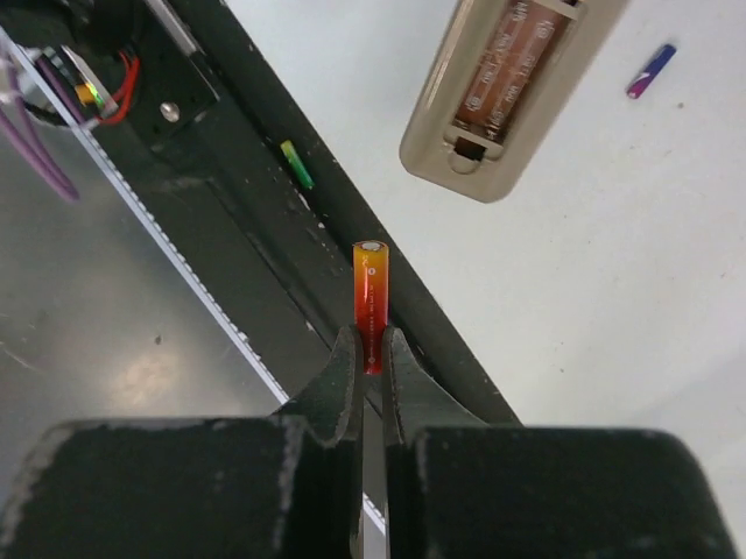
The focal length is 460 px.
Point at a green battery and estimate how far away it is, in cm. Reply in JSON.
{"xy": [286, 146], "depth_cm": 38.9}
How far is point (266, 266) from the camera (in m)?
0.398
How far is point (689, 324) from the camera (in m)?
0.386
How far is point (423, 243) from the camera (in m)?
0.391
